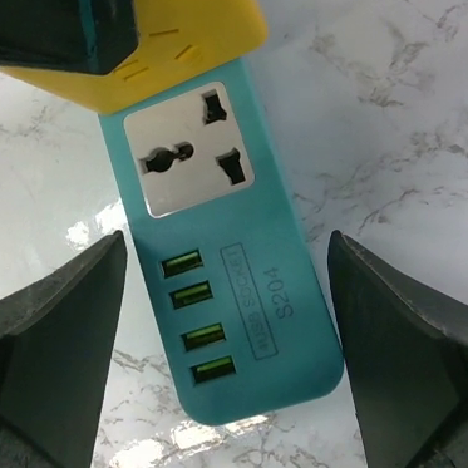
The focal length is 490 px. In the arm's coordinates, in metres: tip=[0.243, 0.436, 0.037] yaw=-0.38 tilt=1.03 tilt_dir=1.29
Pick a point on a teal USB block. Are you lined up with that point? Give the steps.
Teal USB block: pixel (250, 336)
Where the gripper would land if it went straight down: (226, 249)
Error right in the image ~ 0.008 m
Error up in the image ~ -0.025 m
Image right, in the arm's axes = (cos(yaw), sin(yaw)) = (cos(-0.38), sin(-0.38)) = (0.929, -0.371)
Image up, in the arm's axes = (-sin(yaw), cos(yaw)) = (0.371, 0.929)
Move = error right * image right + error up * image up = 0.008 * (0.929, -0.371) + (-0.025) * (0.371, 0.929) = (-0.002, -0.026) m
Target = tip + move = (0.243, 0.436) + (-0.002, -0.026) = (0.241, 0.410) m
Length of the move = sqrt((-0.002)**2 + (-0.026)**2) = 0.026 m
Lined up (within 0.02 m)? 0.026 >= 0.02, so no
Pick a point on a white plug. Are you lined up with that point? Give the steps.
White plug: pixel (186, 138)
Where the gripper would land if it went straight down: (226, 249)
Error right in the image ~ -0.010 m
Error up in the image ~ 0.033 m
Image right, in the arm's axes = (cos(yaw), sin(yaw)) = (cos(-0.38), sin(-0.38)) = (0.929, -0.371)
Image up, in the arm's axes = (-sin(yaw), cos(yaw)) = (0.371, 0.929)
Move = error right * image right + error up * image up = -0.010 * (0.929, -0.371) + 0.033 * (0.371, 0.929) = (0.003, 0.034) m
Target = tip + move = (0.243, 0.436) + (0.003, 0.034) = (0.246, 0.470) m
Length of the move = sqrt(0.003**2 + 0.034**2) = 0.034 m
Lined up (within 0.02 m)? 0.034 >= 0.02, so no
